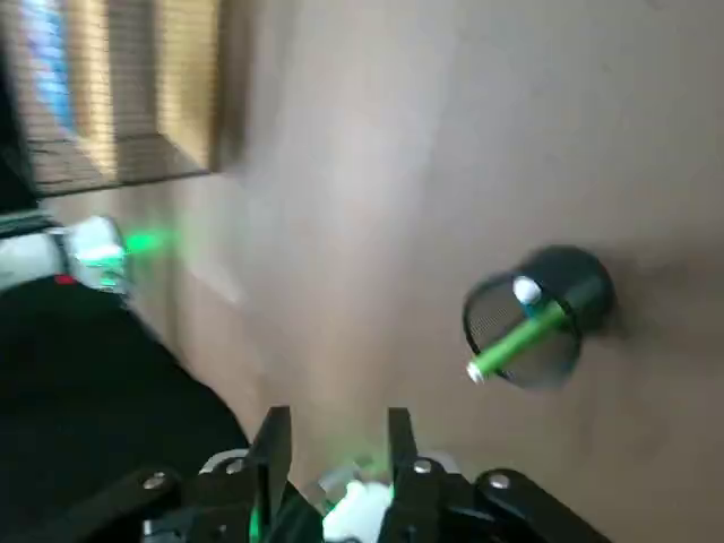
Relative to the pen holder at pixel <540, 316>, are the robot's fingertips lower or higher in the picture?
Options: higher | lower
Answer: lower
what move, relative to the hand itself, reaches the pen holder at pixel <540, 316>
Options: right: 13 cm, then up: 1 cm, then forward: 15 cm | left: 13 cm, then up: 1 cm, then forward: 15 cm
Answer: right: 13 cm, then up: 1 cm, then forward: 15 cm
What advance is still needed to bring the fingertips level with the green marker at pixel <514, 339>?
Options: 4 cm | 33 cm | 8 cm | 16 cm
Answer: 16 cm
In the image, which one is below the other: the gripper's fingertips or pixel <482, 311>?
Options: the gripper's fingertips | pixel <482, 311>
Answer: the gripper's fingertips
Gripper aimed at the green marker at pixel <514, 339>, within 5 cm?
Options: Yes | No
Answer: No
